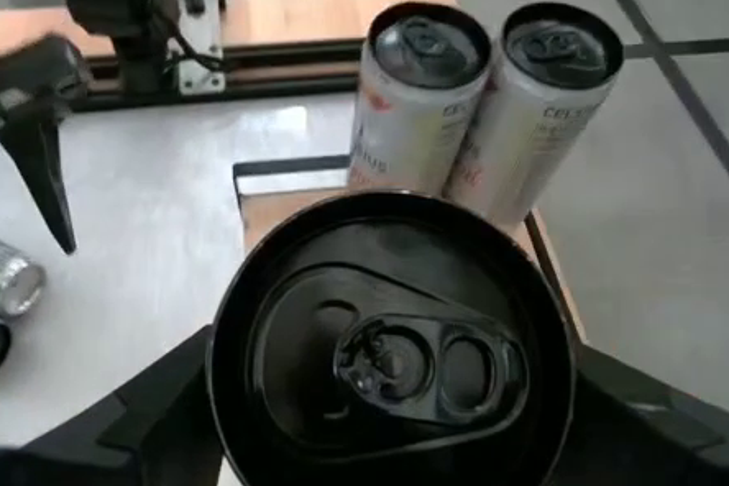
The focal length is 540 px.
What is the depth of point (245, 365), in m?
0.089
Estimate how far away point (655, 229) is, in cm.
155.8
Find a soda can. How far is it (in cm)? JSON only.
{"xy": [427, 45], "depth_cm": 23.3}
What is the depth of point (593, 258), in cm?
150.3
